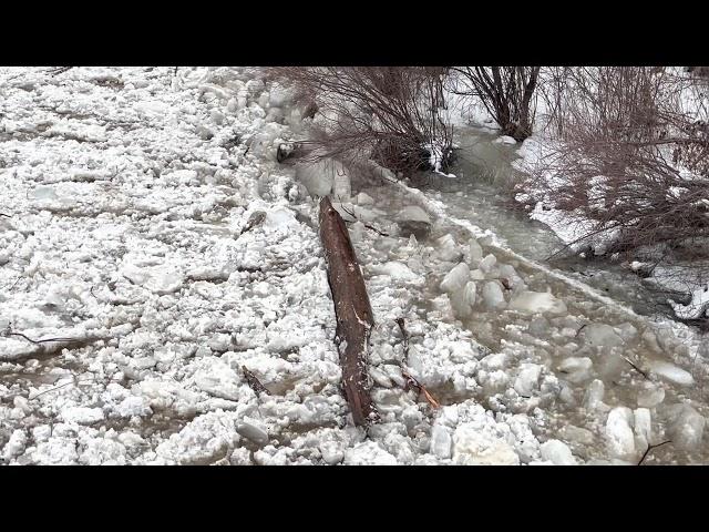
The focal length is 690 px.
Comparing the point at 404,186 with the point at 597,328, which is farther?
the point at 404,186

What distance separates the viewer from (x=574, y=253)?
15.8ft

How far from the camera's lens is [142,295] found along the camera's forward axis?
415 centimetres

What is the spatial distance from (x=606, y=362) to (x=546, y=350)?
0.32 meters

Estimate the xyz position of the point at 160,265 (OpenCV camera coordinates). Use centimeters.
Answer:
(-125, 0, 443)

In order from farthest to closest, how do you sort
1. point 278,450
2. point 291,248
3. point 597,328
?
1. point 291,248
2. point 597,328
3. point 278,450

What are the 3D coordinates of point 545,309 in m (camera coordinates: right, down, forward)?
(1.16, 0.26, 4.16)

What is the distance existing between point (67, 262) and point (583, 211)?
3.46 meters

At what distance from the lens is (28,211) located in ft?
15.9

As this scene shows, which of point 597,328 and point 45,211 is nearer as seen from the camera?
point 597,328

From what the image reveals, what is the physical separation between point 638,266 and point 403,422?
2.20 m

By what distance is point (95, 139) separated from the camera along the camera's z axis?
583cm

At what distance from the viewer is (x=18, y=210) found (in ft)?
15.9

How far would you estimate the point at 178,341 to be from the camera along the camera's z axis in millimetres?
3822

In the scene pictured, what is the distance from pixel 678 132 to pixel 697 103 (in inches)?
23.3

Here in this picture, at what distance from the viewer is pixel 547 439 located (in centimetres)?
329

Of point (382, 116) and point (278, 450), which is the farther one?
point (382, 116)

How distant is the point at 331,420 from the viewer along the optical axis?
3379mm

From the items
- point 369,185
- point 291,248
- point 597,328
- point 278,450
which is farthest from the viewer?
point 369,185

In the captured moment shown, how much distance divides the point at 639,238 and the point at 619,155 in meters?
0.55

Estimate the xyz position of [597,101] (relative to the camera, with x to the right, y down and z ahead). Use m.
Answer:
(1.84, -1.25, 5.21)

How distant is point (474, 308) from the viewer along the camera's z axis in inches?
165

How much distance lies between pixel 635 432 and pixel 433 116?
3.47 m
